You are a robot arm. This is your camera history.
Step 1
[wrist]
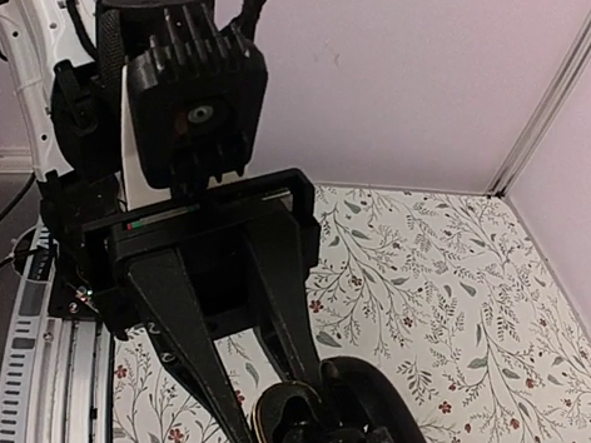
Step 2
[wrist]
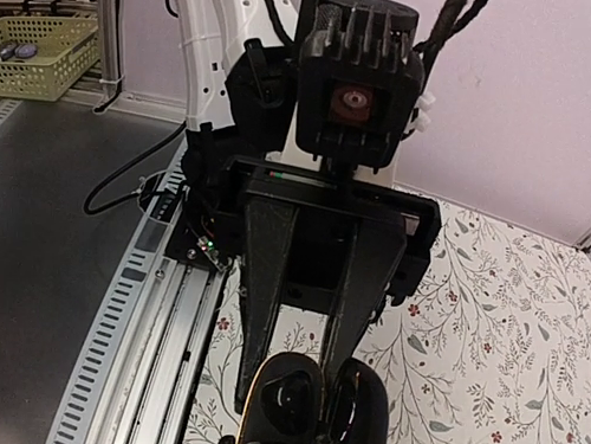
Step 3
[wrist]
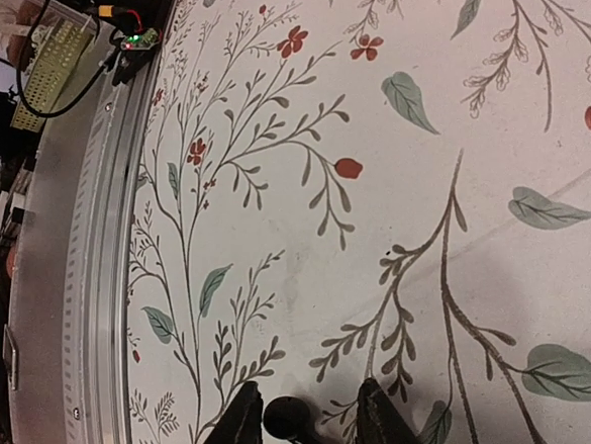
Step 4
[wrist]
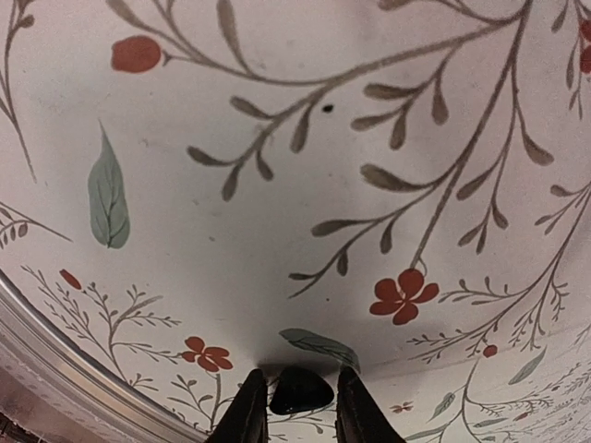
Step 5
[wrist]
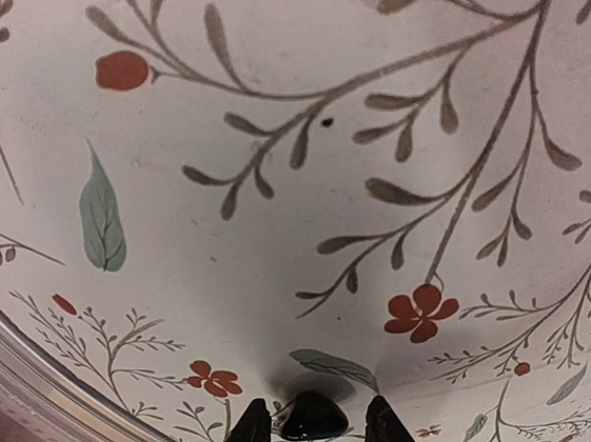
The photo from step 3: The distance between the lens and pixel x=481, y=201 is 3.5 in.
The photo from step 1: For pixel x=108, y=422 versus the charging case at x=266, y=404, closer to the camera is the charging case at x=266, y=404.
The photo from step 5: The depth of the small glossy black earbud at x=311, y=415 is 3.8 in.
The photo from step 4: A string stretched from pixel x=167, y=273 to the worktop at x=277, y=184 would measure 1.5 in.
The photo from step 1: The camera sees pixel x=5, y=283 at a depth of 17.7 in.
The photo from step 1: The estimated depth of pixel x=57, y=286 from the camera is 18.0 in.
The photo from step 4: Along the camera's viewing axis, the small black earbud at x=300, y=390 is 3.6 in out.
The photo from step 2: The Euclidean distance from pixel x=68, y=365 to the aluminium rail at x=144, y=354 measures 3.4 in.
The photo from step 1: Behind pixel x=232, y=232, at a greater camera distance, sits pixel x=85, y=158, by 3.3 in.
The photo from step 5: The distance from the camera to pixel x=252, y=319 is 3.2 in.
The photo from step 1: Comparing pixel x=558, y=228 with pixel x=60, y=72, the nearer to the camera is pixel x=60, y=72.
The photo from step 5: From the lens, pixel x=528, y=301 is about 2.9 in away.
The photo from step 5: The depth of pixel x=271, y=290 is 3.0 in.
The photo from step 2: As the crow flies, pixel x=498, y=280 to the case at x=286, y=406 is 23.3 in.
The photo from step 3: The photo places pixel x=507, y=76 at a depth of 3.6 in.
